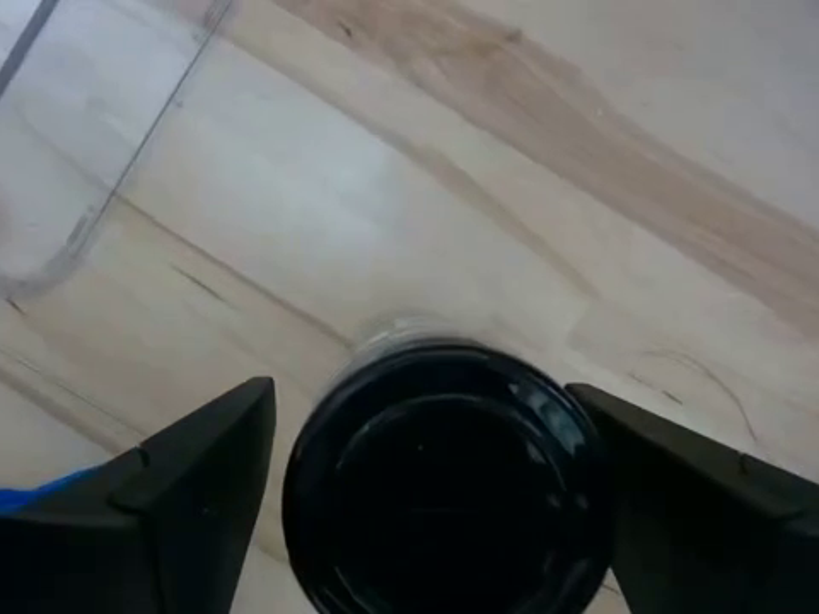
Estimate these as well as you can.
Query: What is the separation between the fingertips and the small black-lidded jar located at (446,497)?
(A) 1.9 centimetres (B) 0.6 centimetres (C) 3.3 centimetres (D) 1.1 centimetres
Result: (C)
